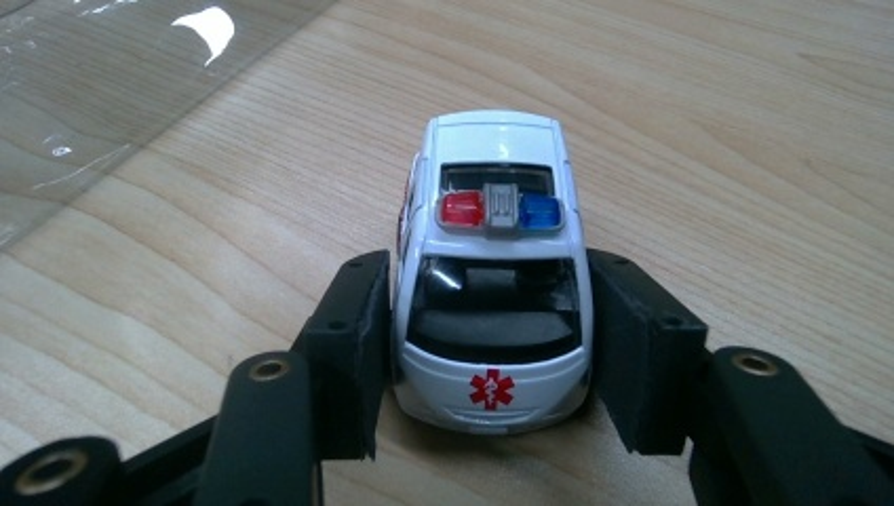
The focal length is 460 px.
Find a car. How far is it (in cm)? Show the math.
Position in the image: (492, 304)
Endpoints: (398, 268), (589, 275)
Size in the image = sqrt((589 - 398)^2 + (275 - 268)^2) = 191 px
Physical size ≈ 3.4 cm
Distance = focal length * physical size / size in the image = 460 * 3.4 / 191 = 8.2 cm
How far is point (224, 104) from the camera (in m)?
0.154
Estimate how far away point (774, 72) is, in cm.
16.2
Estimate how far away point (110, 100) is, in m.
0.155
